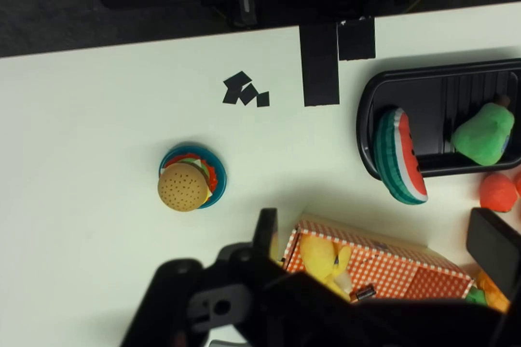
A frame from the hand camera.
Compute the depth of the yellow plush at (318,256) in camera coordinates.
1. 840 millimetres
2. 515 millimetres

2

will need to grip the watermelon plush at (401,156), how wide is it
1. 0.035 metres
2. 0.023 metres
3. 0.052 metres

3

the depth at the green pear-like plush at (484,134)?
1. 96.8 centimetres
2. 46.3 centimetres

2

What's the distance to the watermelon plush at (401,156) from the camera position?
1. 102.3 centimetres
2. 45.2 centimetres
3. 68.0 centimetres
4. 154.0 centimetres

2

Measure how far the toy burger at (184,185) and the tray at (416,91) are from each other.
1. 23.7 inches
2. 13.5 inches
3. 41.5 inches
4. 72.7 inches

2

